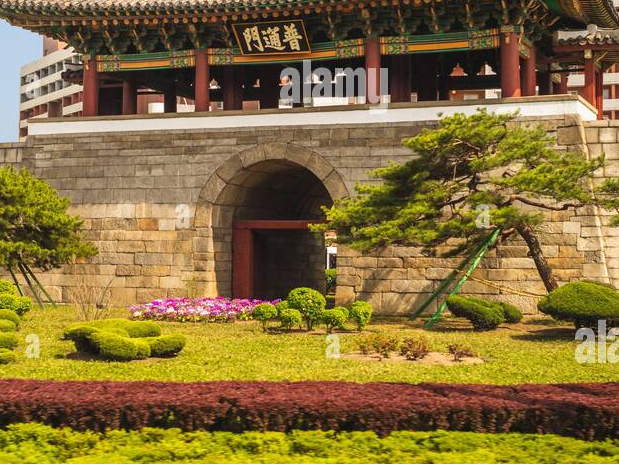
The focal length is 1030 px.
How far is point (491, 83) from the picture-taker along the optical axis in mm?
31407

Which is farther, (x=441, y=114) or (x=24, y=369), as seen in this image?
(x=441, y=114)

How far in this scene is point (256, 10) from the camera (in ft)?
87.5

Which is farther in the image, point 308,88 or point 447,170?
point 308,88

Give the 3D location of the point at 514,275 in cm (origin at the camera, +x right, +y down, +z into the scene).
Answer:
(475, 100, 2386)

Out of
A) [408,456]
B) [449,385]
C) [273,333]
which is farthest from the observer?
[273,333]

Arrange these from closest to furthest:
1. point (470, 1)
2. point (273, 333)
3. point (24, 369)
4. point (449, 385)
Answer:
point (449, 385) < point (24, 369) < point (273, 333) < point (470, 1)

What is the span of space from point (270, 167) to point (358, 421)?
655 inches

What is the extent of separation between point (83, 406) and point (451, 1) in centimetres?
1665

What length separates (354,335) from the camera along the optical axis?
66.4 ft

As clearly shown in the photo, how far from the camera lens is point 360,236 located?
72.7ft

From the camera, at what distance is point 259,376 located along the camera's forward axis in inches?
604

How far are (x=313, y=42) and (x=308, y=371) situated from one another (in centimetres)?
1397

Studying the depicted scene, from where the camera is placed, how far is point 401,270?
997 inches

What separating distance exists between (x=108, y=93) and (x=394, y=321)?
19527 mm

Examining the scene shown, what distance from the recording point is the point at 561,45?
29.2 meters

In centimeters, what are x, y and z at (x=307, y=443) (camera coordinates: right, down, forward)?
(-2, 229, 1145)

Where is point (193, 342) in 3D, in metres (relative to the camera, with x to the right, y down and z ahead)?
(-2.16, 2.04, 19.50)

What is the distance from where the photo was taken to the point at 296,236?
3215 cm

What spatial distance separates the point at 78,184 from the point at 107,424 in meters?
17.5

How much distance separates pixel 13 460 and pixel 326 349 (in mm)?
8143

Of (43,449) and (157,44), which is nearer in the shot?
(43,449)

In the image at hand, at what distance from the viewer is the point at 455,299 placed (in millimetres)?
21477
